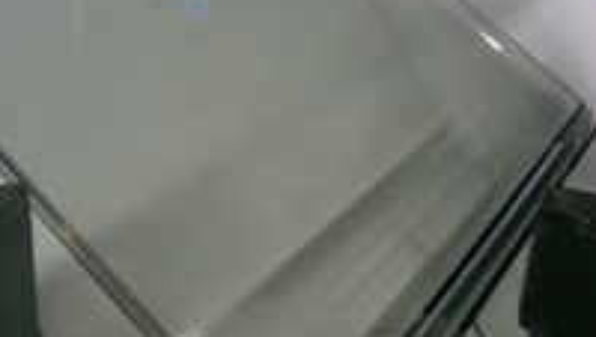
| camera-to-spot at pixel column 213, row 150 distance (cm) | 16.9 |
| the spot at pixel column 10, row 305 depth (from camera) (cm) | 8.5 |
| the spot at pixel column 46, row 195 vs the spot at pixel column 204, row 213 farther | spot at pixel column 204, row 213 |
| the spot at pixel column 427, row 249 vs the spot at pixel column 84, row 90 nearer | spot at pixel column 84, row 90 |
